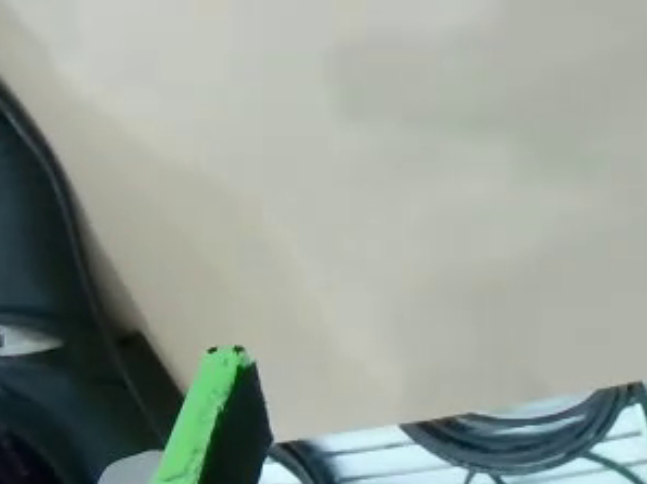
Find the distance between the point at column 250, row 129 and the camera.
Answer:
0.283 m.
What distance separates the point at column 491, row 469 from the camera?
Answer:
0.539 m.
Relative to the point at column 639, row 59, how far back does the point at column 441, row 469 sit?
Answer:
0.345 m.
Does the point at column 87, row 105 fall at a range of less than 0.2 m from the camera? Return a boolean.
Answer:
False
How far does the point at column 35, row 146 lie from the point of view of this shot?
Answer:
0.313 m.
